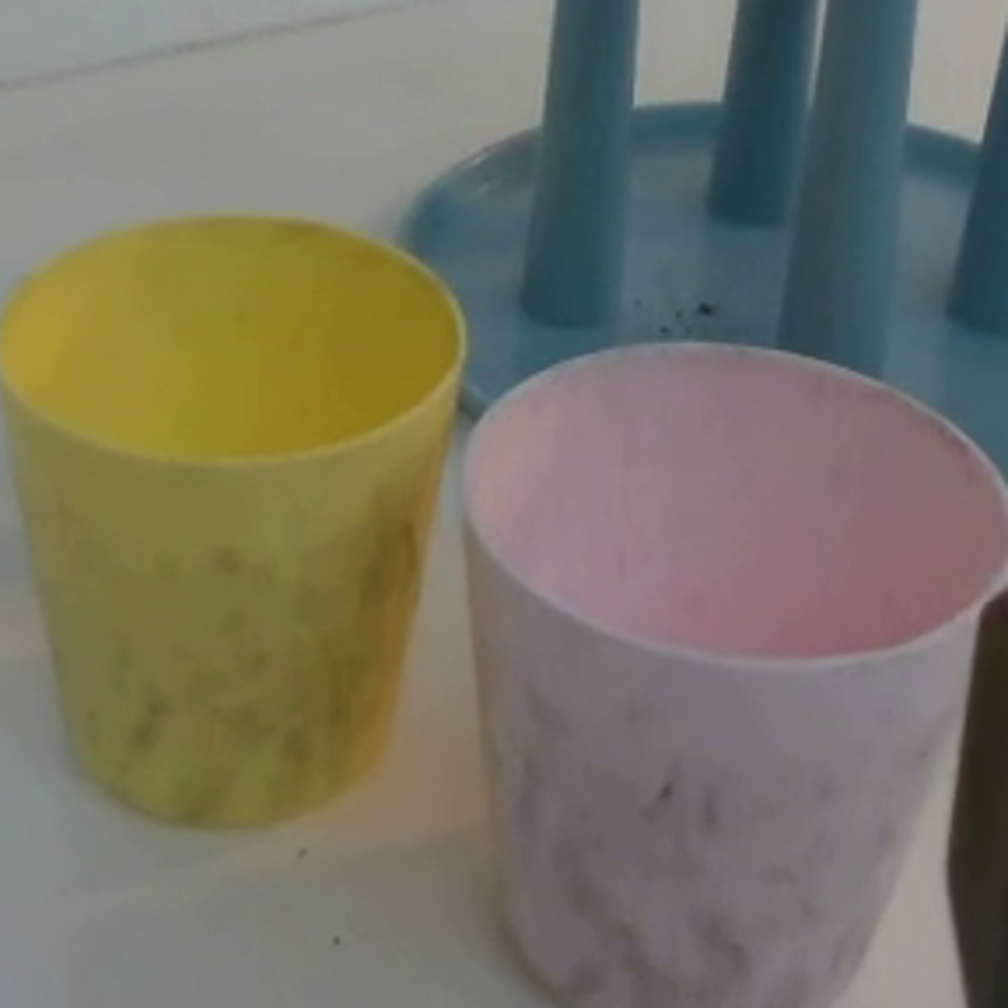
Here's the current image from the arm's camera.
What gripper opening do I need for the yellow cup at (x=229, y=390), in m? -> 0.065 m
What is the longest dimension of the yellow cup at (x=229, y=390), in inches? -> 4.1 in
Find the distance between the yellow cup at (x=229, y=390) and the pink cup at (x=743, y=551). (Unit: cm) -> 9.9 cm
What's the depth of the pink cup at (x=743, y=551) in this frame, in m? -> 0.342 m
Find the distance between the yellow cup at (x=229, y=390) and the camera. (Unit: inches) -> 15.3 in
